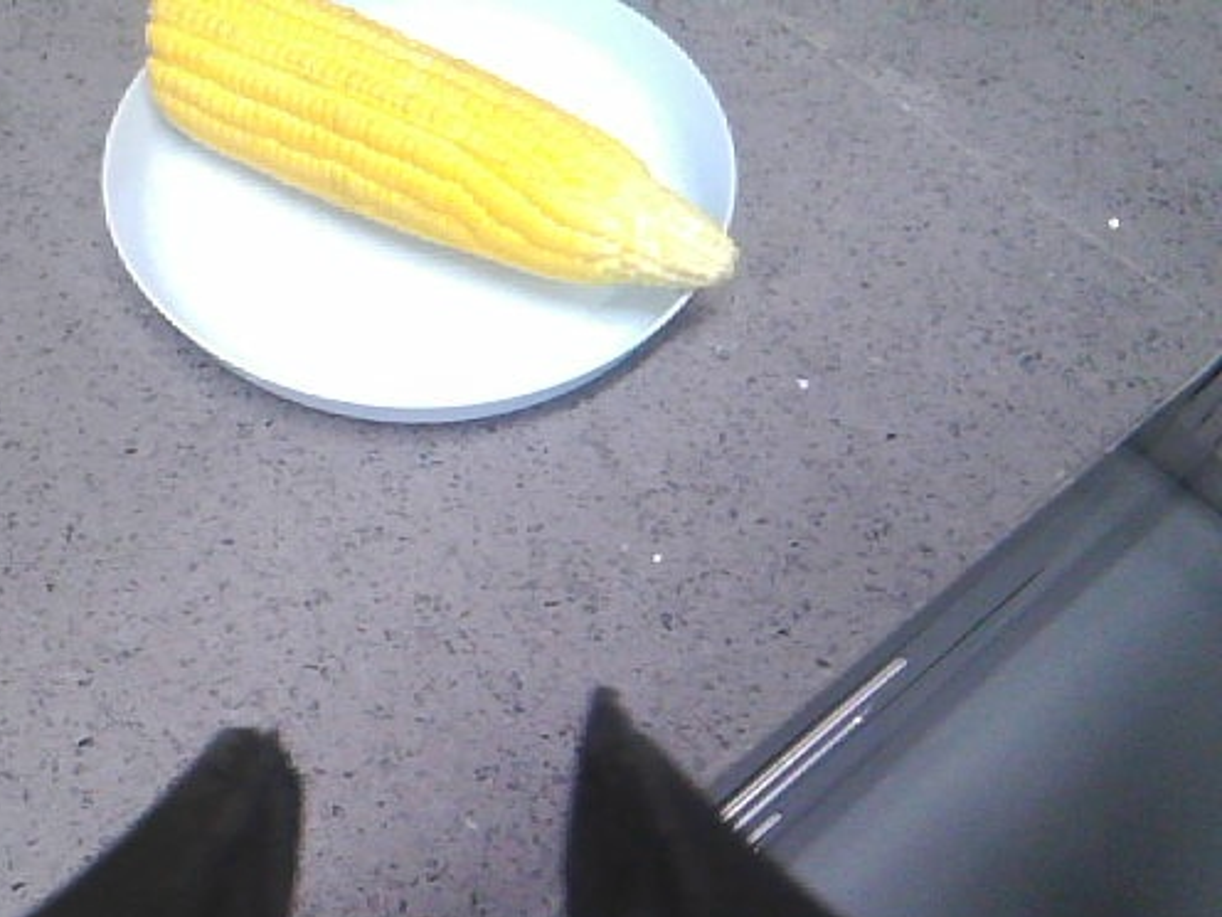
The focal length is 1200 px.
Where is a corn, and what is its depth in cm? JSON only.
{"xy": [326, 99], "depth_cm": 33.0}
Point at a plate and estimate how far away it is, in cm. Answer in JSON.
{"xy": [353, 319], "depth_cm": 34.5}
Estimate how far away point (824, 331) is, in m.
0.347
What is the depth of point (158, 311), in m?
0.352
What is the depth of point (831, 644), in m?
0.299
